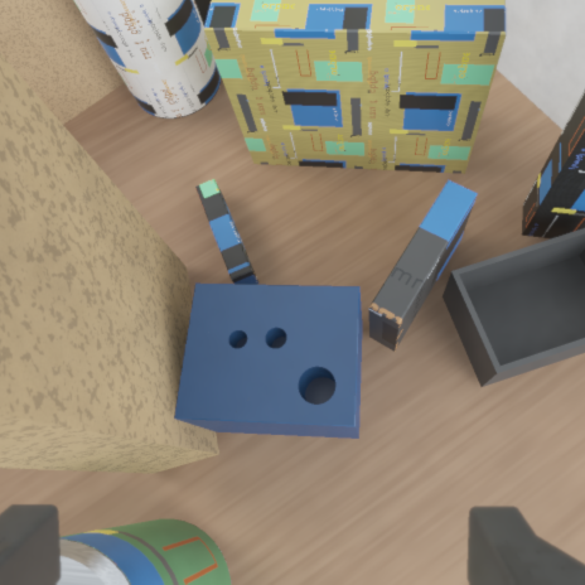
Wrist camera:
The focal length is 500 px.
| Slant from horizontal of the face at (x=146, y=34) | 90 deg |
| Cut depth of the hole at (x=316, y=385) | 0.025 meters |
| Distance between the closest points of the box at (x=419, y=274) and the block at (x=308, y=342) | 0.004 meters |
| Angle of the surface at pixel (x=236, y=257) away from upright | 89 deg |
